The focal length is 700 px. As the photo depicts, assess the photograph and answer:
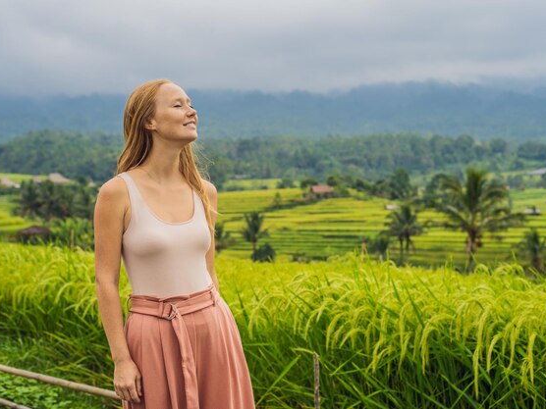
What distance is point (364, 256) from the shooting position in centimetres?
456

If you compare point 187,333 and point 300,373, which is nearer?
point 187,333

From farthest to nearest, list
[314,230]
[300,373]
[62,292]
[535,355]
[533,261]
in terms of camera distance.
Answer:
[314,230], [533,261], [62,292], [300,373], [535,355]

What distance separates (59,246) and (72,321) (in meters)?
2.21

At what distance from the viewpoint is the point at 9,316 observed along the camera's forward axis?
4.86 metres

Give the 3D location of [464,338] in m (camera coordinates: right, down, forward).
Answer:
(0.76, 0.54, 2.81)

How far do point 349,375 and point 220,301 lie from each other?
4.62 ft

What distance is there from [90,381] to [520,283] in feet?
8.09

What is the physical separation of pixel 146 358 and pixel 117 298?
17cm

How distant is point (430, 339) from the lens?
9.48ft

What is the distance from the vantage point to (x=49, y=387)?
4024 millimetres

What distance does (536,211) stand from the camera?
79.9 meters

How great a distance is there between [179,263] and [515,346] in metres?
1.64

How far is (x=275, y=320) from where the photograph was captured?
3362mm

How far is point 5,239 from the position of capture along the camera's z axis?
7.86 meters

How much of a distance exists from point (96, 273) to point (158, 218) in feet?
0.71

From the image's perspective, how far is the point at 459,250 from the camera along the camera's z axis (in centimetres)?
6321

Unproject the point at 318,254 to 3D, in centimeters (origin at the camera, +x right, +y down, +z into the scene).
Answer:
(431, 472, 6604)

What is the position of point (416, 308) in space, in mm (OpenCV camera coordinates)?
(594, 430, 2894)

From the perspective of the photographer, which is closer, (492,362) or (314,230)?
(492,362)

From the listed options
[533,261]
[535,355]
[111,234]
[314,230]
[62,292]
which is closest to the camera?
[111,234]

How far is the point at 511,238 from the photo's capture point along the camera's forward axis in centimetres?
6390

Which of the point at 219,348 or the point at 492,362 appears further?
the point at 492,362
